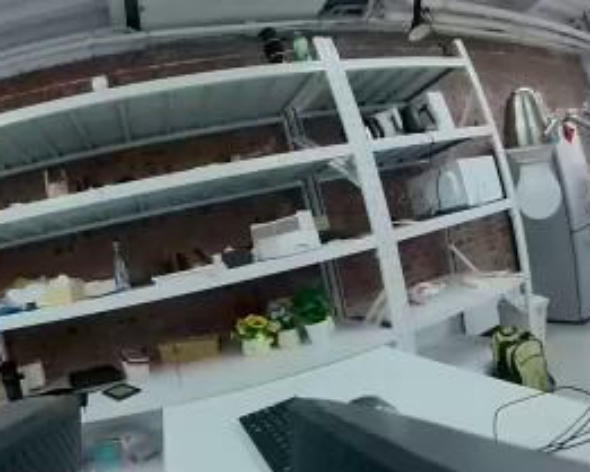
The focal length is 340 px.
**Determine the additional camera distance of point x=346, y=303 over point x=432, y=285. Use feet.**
1.3

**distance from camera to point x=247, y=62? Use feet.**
7.1

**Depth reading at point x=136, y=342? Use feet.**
5.7

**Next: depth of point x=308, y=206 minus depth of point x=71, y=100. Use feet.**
3.3

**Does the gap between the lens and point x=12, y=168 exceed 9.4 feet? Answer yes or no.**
No.

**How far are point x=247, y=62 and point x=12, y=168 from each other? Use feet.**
5.4

